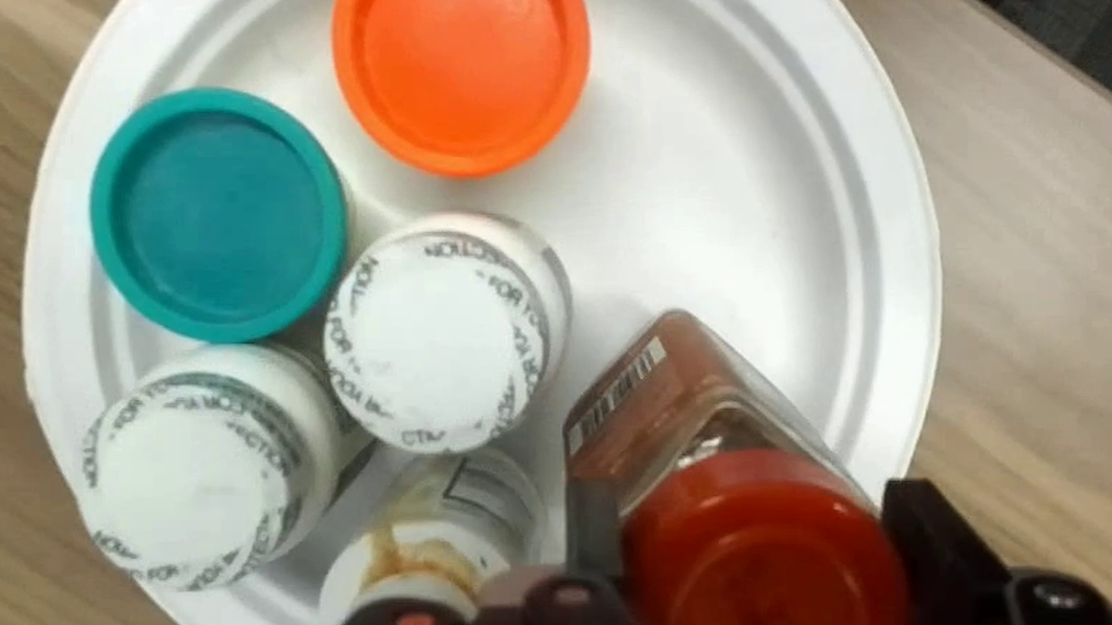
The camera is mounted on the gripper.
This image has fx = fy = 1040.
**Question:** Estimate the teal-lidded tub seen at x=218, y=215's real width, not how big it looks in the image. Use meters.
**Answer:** Roughly 0.051 metres.

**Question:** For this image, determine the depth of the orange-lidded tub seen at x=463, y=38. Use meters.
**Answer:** Looks like 0.200 metres.

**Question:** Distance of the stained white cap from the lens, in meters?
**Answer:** It's roughly 0.202 metres from the lens.

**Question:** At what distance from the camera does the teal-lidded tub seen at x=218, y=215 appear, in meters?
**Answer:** Roughly 0.210 metres.

